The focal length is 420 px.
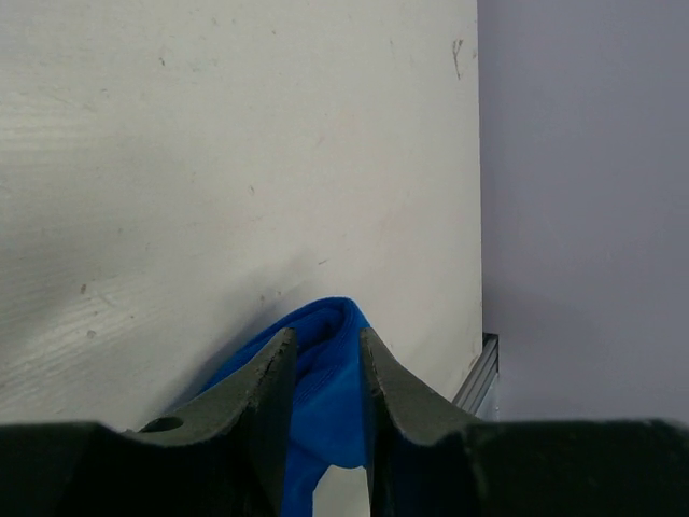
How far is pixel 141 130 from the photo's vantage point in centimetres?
17.9

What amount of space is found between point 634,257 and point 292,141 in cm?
55.8

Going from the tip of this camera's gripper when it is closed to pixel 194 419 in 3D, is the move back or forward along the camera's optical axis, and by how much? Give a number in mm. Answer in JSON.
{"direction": "back", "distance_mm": 76}

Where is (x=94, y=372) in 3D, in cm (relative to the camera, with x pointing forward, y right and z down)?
(16.9, -10.5, 4.5)

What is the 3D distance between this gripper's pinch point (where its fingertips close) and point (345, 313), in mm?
102

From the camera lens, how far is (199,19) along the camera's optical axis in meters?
0.200

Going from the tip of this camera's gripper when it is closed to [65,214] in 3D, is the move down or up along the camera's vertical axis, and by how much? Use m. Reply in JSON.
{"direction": "up", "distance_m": 0.042}

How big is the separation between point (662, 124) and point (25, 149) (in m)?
0.655

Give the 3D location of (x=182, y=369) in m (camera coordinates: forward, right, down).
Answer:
(0.205, -0.083, 0.053)

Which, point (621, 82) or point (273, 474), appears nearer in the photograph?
point (273, 474)

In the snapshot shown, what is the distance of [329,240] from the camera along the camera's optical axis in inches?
11.94

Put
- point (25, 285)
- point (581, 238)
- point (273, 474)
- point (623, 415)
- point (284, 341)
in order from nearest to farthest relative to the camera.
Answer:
point (273, 474) → point (284, 341) → point (25, 285) → point (581, 238) → point (623, 415)

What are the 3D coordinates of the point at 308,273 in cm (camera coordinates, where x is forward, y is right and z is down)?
(28.4, -2.9, 0.7)

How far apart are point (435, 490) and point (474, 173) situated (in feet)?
1.922

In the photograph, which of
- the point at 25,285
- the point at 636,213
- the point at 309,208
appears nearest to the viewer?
the point at 25,285

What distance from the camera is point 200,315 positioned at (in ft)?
0.694

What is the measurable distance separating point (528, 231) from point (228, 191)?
0.555 m

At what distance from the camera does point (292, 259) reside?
10.59 inches

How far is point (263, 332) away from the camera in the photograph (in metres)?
0.240

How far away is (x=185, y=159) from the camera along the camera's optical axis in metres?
0.198

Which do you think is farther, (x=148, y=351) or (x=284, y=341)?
(x=148, y=351)

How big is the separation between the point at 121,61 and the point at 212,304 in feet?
0.382

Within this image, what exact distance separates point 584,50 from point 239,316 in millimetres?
574

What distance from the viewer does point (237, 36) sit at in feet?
0.720

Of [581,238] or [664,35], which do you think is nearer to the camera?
[664,35]

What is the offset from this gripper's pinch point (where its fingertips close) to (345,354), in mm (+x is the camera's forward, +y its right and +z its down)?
(90, 4, 28)

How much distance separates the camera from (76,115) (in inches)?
6.21
